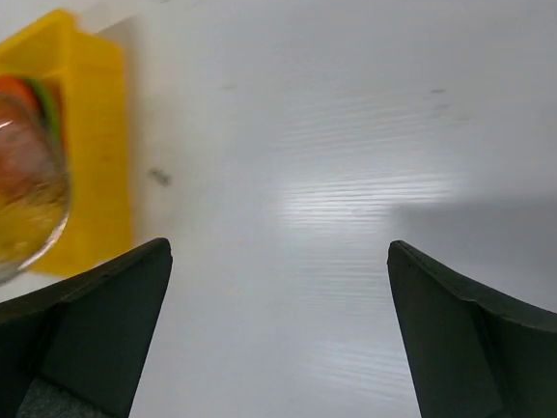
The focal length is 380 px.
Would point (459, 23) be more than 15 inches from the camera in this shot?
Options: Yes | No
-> No
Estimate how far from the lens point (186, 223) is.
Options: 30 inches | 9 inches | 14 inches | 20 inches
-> 14 inches
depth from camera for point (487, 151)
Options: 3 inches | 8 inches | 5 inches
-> 8 inches
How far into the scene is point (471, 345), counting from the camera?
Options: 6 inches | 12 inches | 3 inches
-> 3 inches
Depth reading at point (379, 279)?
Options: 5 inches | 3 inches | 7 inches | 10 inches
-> 10 inches
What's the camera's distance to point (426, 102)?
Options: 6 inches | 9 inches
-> 9 inches
